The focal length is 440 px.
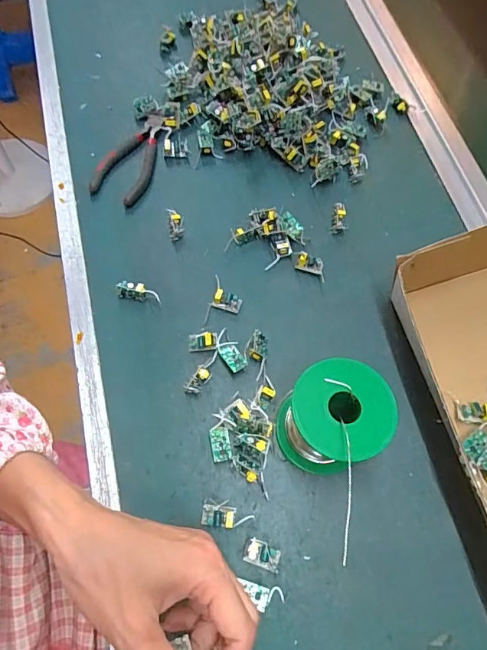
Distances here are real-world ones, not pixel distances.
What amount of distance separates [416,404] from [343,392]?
10.3 cm

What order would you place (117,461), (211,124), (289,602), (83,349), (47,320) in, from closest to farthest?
1. (289,602)
2. (117,461)
3. (83,349)
4. (211,124)
5. (47,320)

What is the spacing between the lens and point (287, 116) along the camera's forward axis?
0.45 meters

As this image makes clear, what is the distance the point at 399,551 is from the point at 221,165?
0.39m

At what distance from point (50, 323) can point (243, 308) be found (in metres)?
0.92

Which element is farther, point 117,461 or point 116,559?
point 117,461

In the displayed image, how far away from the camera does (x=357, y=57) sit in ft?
1.80

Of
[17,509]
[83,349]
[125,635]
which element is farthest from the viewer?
[83,349]

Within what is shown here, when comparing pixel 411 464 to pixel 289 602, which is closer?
pixel 289 602

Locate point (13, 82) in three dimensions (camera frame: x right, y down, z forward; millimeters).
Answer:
(-738, -773, 1419)

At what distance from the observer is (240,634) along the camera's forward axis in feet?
0.71

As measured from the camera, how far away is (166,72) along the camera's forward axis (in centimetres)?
49.0

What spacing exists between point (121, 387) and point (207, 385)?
0.07 metres

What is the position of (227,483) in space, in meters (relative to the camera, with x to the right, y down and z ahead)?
(-0.013, 0.122, 0.328)

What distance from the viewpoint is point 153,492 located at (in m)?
0.32

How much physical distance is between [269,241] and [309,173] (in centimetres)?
9.6

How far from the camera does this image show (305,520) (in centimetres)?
32.0

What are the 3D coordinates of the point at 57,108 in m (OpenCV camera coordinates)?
(-0.201, -0.232, 0.478)

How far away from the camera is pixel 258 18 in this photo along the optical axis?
53.5 centimetres

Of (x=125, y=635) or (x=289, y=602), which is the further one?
(x=289, y=602)

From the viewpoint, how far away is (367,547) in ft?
1.03

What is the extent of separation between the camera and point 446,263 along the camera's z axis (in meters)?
0.38

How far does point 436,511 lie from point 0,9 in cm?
178.9
